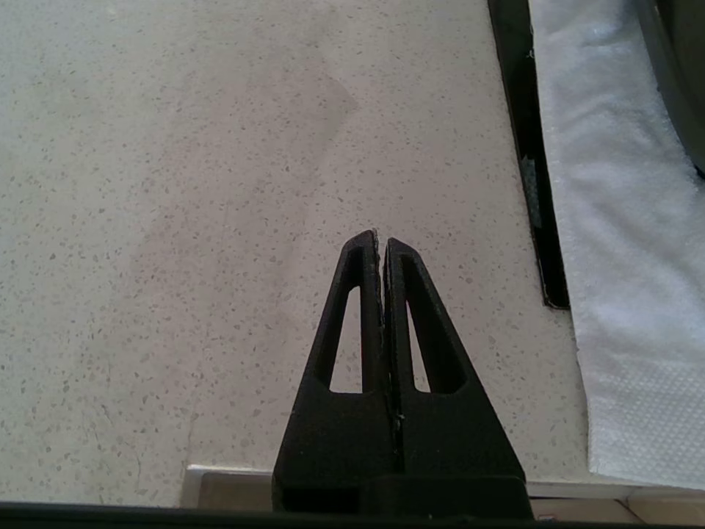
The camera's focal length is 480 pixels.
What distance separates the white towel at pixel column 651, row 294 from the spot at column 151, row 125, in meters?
approximately 0.380 m
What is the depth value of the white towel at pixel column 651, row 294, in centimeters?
approximately 31.1 cm
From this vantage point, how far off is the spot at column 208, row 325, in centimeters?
approximately 29.0 cm
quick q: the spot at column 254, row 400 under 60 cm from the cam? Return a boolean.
true
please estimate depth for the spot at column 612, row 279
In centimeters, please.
approximately 31.7 cm
